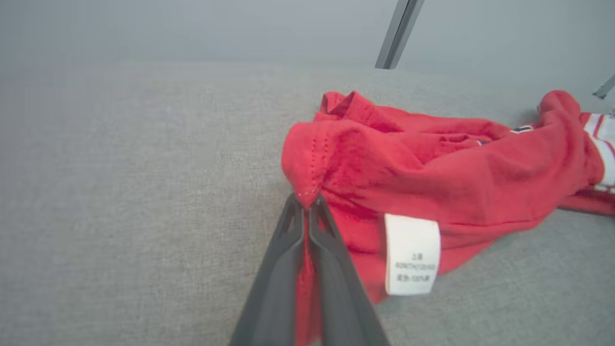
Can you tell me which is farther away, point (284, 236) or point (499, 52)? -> The farther one is point (499, 52).
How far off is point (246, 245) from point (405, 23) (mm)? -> I get 684 mm.
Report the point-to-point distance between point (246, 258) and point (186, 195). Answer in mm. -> That's roughly 58 mm.
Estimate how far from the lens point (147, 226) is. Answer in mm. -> Close to 139 mm.
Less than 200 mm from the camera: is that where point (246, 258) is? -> Yes
